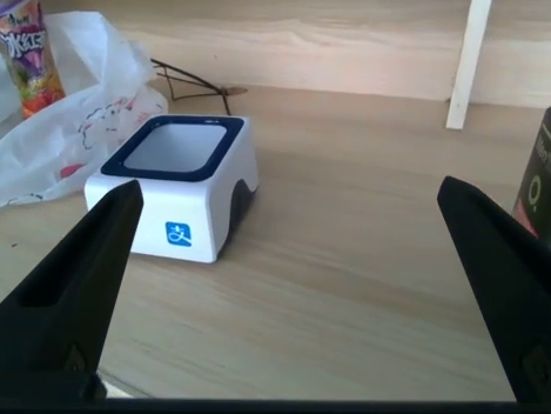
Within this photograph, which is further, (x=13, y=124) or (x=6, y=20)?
(x=13, y=124)

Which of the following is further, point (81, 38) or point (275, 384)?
point (81, 38)

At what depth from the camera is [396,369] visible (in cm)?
19.6

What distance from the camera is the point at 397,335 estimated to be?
0.695ft

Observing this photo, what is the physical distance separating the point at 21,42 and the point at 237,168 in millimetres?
335

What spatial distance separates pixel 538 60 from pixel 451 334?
0.416 metres

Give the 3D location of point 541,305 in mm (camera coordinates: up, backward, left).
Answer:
(-20, -81, -55)

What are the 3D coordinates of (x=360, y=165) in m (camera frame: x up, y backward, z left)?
(0.041, -0.377, -0.082)

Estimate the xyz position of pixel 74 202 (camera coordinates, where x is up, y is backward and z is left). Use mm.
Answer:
(4, -346, 185)

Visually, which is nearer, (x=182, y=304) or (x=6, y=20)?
(x=182, y=304)

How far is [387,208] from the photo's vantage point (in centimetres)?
31.2

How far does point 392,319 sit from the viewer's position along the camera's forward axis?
0.221 m

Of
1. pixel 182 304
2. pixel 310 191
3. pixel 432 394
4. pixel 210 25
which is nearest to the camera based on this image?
pixel 432 394

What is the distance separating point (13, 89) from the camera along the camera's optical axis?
51.0cm

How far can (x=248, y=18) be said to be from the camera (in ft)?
1.904

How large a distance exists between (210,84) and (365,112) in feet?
0.888

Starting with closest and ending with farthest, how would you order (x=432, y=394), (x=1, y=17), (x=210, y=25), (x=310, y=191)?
(x=432, y=394) → (x=310, y=191) → (x=1, y=17) → (x=210, y=25)

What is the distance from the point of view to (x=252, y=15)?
57.5 centimetres

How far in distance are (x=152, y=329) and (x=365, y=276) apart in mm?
137

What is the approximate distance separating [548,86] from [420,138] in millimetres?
197

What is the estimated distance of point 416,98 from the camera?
52.4 cm

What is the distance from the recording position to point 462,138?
416 millimetres

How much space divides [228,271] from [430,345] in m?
0.131
